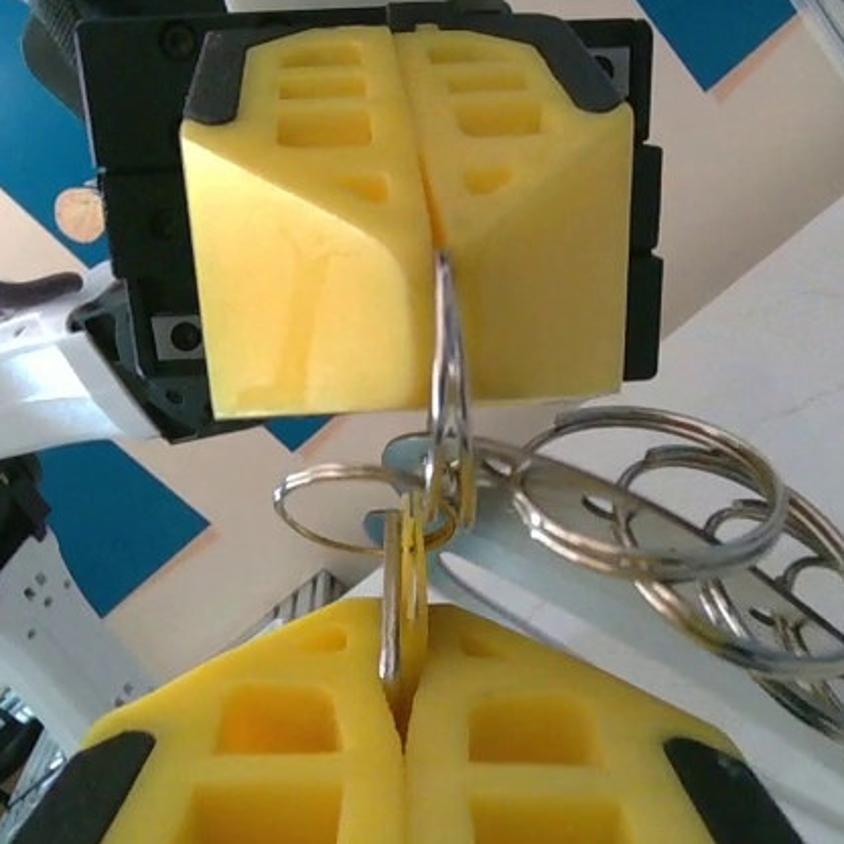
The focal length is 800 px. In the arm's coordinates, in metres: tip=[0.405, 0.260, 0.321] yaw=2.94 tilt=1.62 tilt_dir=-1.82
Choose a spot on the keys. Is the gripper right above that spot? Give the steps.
Keys: pixel (404, 583)
Spot straight below the gripper: below the picture
Offset right in the picture ≈ 0.012 m
Offset up in the picture ≈ -0.012 m, after correcting for the viewing angle (in raw pixels, the point is above the landing spot)
Picture right, in the arm's axes = (cos(yaw), sin(yaw)) = (cos(2.94), sin(2.94)) = (-0.980, 0.200)
Picture up, in the arm's axes = (-sin(yaw), cos(yaw)) = (-0.200, -0.980)
Move = offset right × picture right + offset up × picture up = 0.012 × (-0.980, 0.200) + (-0.012) × (-0.200, -0.980) = (-0.009, 0.014) m
Target = tip + move = (0.405, 0.260) + (-0.009, 0.014) = (0.396, 0.274) m
Length of the move = √((-0.009)² + 0.014²) = 0.017 m
Lined up (within 0.02 m)? 0.017 < 0.02, so yes
